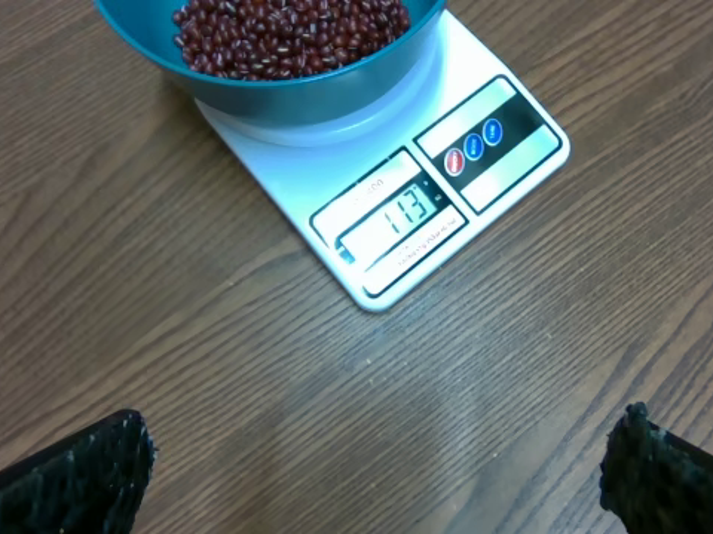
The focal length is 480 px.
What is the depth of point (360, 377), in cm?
25.5
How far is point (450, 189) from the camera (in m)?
0.263
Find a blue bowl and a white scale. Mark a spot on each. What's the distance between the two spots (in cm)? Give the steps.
Blue bowl: pixel (303, 101), depth ~ 20.0 cm
White scale: pixel (389, 180), depth ~ 26.1 cm
Difference in the image plane ~ 4.2 cm
Depth difference = 26.1 - 20.0 = 6.1 cm
Total distance = sqrt(difference in the image plane**2 + depth difference**2) = sqrt(4.2**2 + 6.1**2) = 7.4 cm
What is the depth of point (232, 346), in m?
0.259
